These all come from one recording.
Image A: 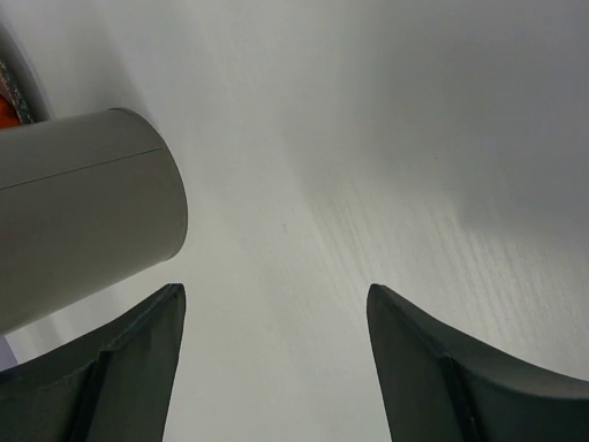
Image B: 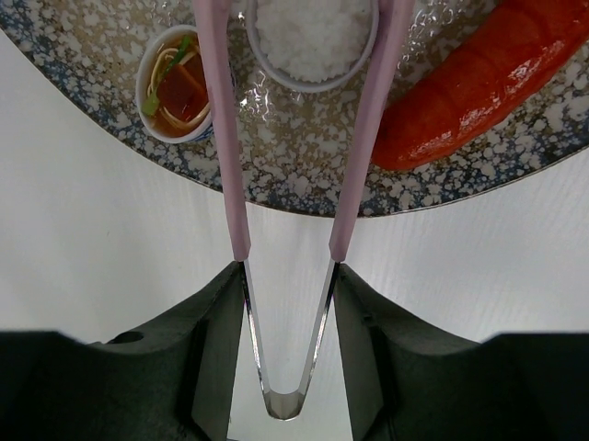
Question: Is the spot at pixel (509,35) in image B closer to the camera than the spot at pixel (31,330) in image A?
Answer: yes

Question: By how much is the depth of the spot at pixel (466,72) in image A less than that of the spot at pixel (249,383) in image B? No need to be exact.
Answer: 6 inches

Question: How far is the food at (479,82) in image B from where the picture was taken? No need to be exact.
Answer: approximately 4 inches

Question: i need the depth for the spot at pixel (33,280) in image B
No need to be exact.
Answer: approximately 10 inches

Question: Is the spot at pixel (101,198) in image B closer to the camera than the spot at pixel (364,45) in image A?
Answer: no

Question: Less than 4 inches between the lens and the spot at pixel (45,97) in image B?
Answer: no

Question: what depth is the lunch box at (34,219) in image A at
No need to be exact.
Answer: approximately 8 inches

